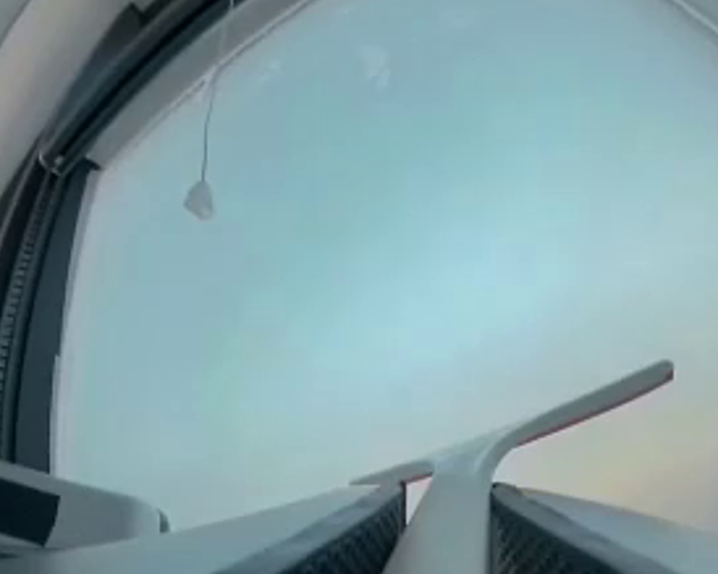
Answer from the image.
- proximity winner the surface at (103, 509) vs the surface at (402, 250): the surface at (103, 509)
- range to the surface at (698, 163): 15.7 centimetres
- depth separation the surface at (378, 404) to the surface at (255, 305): 8.7 centimetres
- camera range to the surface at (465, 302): 20.7 centimetres
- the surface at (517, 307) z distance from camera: 18.9 centimetres
